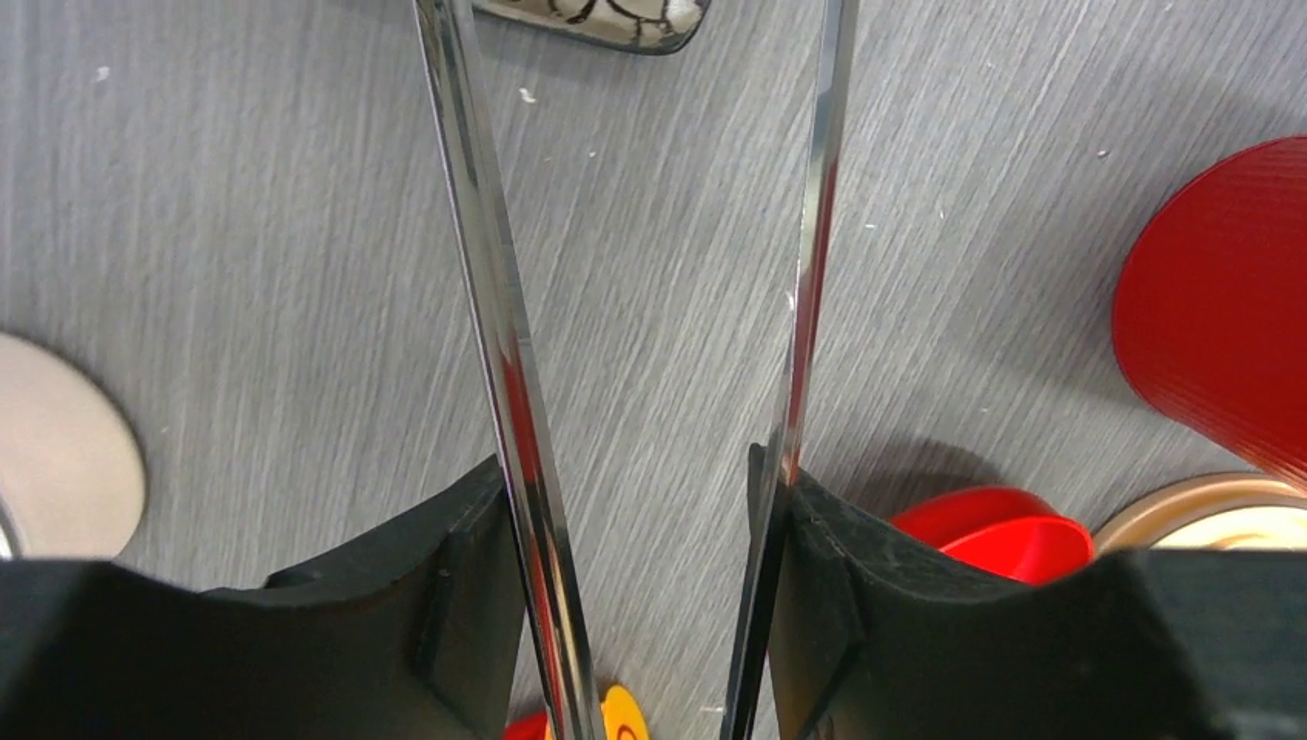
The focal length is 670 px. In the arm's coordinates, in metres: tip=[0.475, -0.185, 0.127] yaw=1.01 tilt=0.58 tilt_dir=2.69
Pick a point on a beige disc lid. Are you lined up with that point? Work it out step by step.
Beige disc lid: at (70, 455)
Where the gripper would land: (666, 339)
Offset right in the image ≈ -0.214 m
Offset up in the image ≈ -0.037 m
Image right, in the arm's axes = (cos(yaw), sin(yaw)) = (cos(1.01), sin(1.01)) = (0.532, 0.847)
Image up, in the arm's axes = (-sin(yaw), cos(yaw)) = (-0.847, 0.532)
Move = offset right × image right + offset up × image up = -0.214 × (0.532, 0.847) + (-0.037) × (-0.847, 0.532) = (-0.083, -0.201) m
New position = tip + move = (0.475, -0.185) + (-0.083, -0.201) = (0.392, -0.386) m
Length of the move = √((-0.083)² + (-0.201)²) = 0.217 m
Lined up (within 0.02 m)? 0.217 ≥ 0.02, so no
